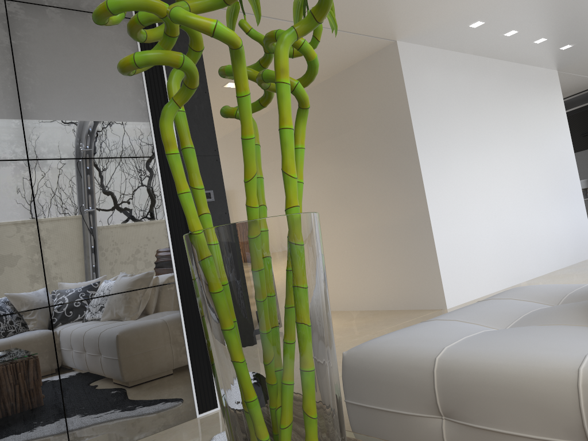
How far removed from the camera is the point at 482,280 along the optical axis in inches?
227

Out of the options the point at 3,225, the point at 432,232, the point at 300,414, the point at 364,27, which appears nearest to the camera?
the point at 300,414

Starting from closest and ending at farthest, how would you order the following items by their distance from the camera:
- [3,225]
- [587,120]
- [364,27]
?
1. [3,225]
2. [364,27]
3. [587,120]

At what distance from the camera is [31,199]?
2657 mm

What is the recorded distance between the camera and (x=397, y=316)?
5383 mm

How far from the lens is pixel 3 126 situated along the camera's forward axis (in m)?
2.63

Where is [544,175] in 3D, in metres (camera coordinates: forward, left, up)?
(7.07, -3.48, 0.63)

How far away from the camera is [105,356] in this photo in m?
2.76

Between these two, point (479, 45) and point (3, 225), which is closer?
point (3, 225)

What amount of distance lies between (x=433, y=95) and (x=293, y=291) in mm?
5502

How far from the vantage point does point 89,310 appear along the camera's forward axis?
275cm

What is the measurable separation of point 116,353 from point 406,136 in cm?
383

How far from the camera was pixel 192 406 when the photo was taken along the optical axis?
302 centimetres

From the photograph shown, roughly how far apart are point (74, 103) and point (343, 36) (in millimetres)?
3062

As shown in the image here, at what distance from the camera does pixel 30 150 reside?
8.82 ft

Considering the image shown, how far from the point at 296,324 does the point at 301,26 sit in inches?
16.2

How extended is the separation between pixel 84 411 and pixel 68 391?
0.14 metres

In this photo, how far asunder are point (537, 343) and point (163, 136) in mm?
1354

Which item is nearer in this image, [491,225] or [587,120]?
[491,225]

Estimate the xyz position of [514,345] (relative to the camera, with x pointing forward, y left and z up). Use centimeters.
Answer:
(159, -69, -39)

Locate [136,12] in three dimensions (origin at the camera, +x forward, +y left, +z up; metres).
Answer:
(3.19, 0.99, 1.31)

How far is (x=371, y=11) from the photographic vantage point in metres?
4.64

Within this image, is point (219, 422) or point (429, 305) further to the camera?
point (429, 305)
